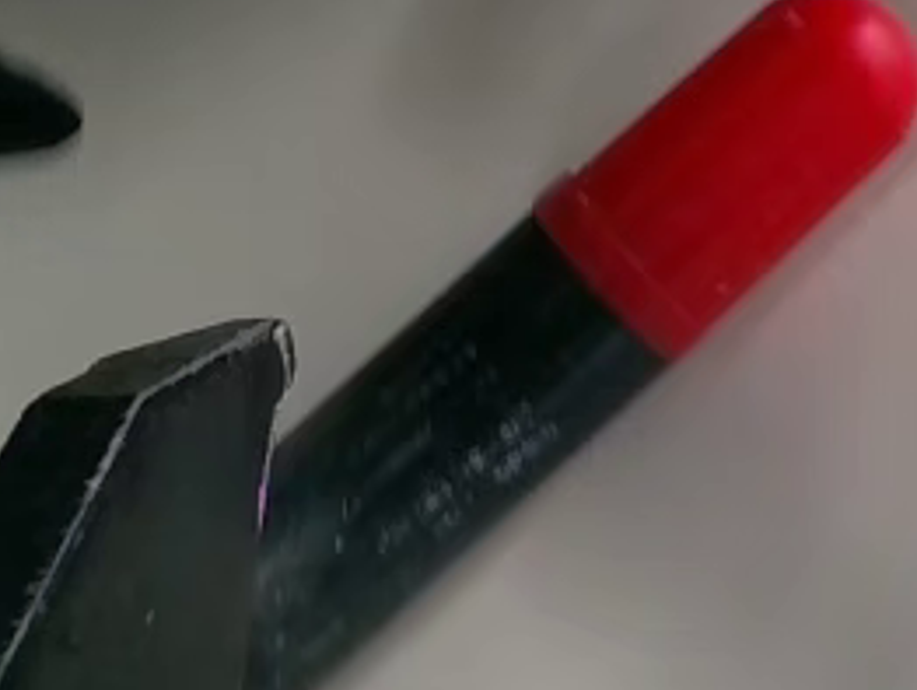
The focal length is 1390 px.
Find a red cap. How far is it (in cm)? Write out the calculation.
Position in the image: (796, 110)
Endpoints: (597, 288), (891, 14)
Size in pixels = √((891 − 597)² + (288 − 14)²) = 402 px
Physical size ≈ 3.4 cm
Distance from the camera = focal length × physical size ÷ size in pixels = 1390 × 3.4 ÷ 402 = 11.8 cm
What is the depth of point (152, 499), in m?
0.074
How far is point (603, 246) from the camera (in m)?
0.117
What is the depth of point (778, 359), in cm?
12.0
